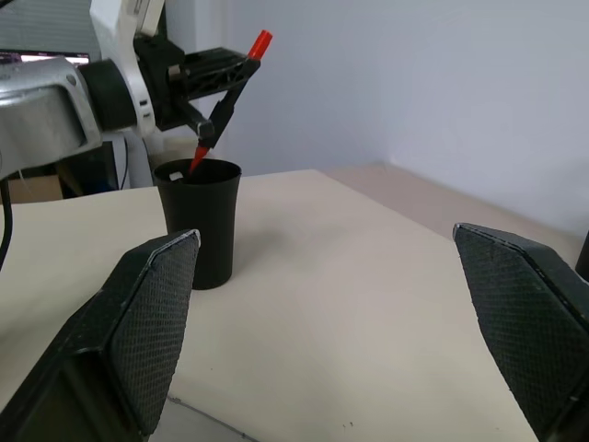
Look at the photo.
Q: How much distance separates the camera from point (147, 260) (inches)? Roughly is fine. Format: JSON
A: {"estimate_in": 3}
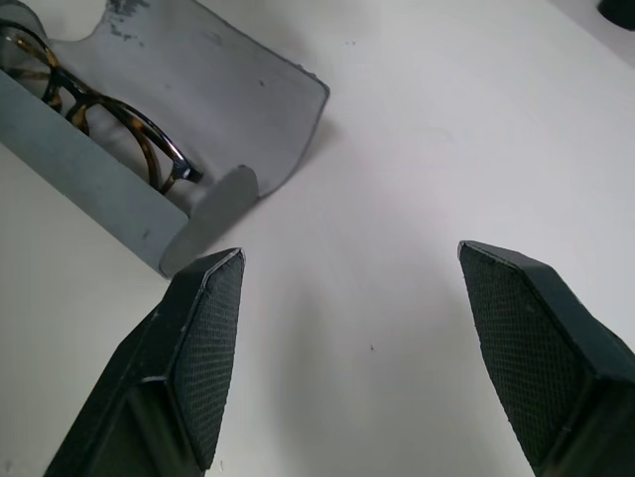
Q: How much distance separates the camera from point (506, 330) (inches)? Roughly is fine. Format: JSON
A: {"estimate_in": 3}
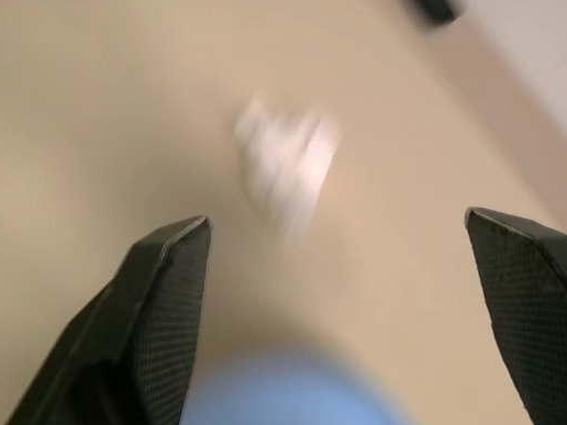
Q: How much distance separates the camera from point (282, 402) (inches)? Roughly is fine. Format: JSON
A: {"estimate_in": 7}
